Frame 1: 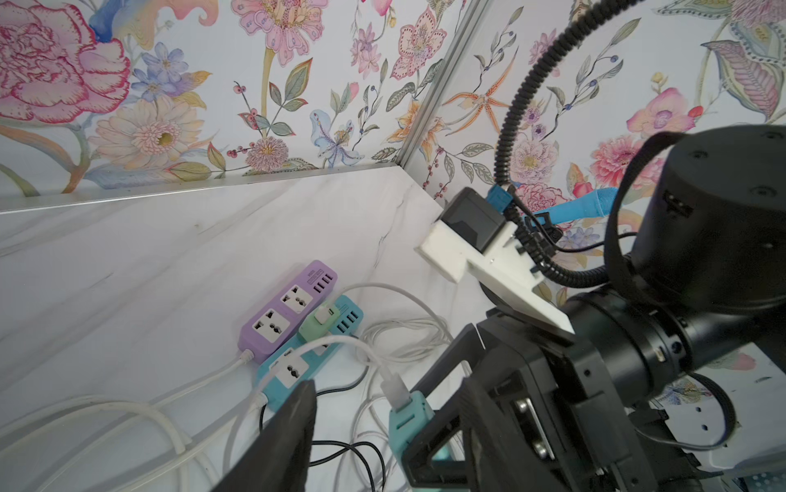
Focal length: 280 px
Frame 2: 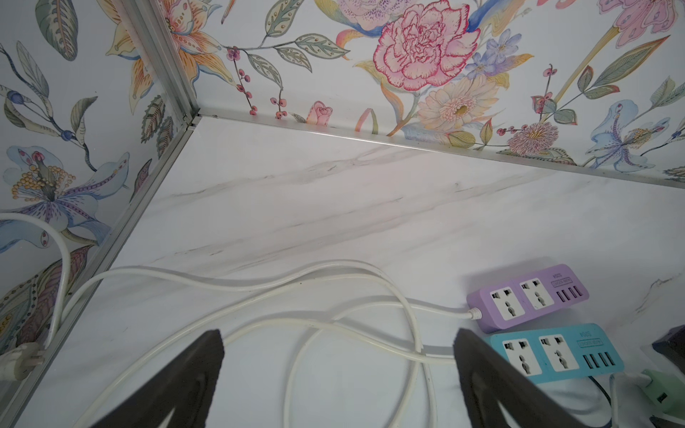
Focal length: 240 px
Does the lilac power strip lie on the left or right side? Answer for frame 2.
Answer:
right
